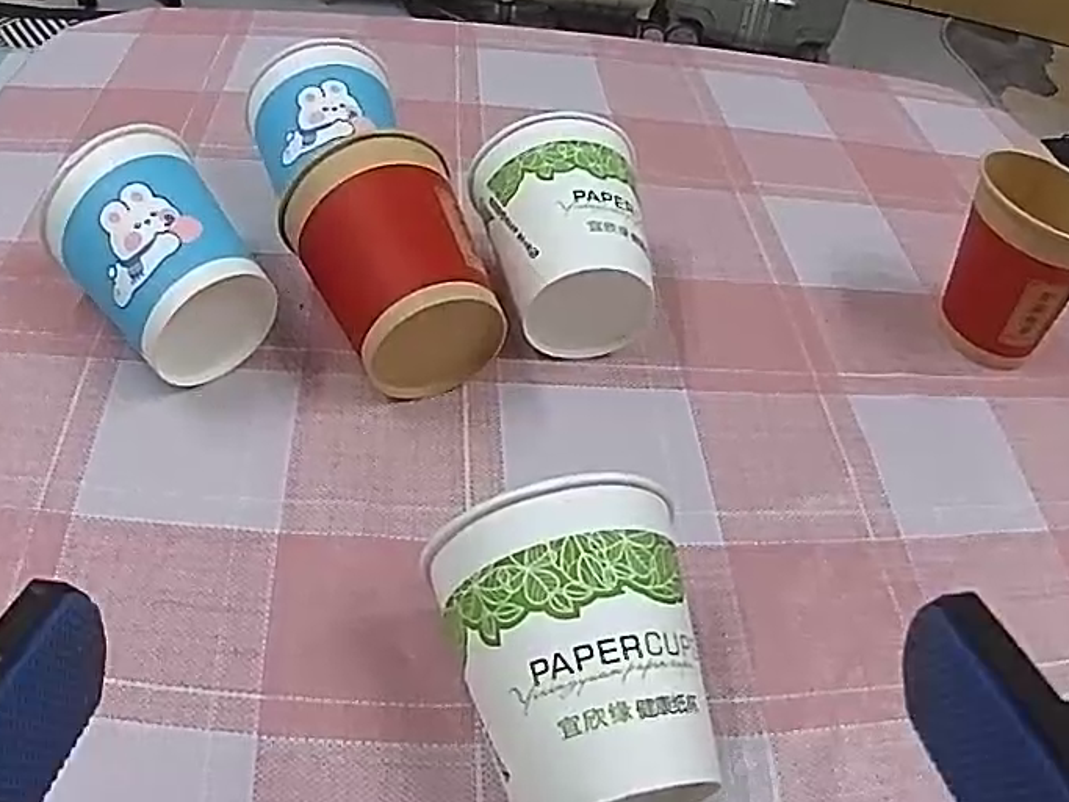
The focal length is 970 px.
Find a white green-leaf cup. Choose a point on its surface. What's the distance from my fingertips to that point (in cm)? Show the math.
Where the fingertips would meet: at (501, 571), depth: about 13.1 cm
White green-leaf cup: at (557, 586), depth: about 23.5 cm
Ahead = object depth - fingertip depth = 23.5 - 13.1 = 10.4 cm
Right of the fingertips: about 1.4 cm
Down from the fingertips: about 3.2 cm
Total distance = sqrt(ahead^2 + right^2 + down^2) = sqrt(10.4^2 + 1.4^2 + 3.2^2) = 11.0 cm
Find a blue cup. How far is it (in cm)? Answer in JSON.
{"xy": [140, 232], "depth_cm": 33.3}
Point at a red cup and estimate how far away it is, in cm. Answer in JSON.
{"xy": [1036, 232], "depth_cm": 36.8}
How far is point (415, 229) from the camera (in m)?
0.35
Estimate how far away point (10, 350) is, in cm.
35.7
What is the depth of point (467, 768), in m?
0.26
